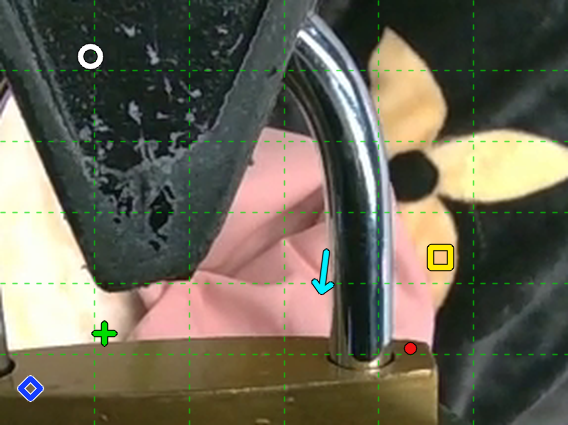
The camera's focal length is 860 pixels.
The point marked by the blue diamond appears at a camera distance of 10.2 cm.
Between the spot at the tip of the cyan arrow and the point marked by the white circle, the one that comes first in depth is the point marked by the white circle.
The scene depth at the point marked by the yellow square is 48.4 cm.
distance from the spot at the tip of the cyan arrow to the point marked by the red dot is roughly 31.7 cm
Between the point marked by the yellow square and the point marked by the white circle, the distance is 41.5 cm.
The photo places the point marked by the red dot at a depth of 11.2 cm.
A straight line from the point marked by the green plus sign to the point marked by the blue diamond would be 30.1 cm long.
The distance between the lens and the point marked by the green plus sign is 39.6 cm.
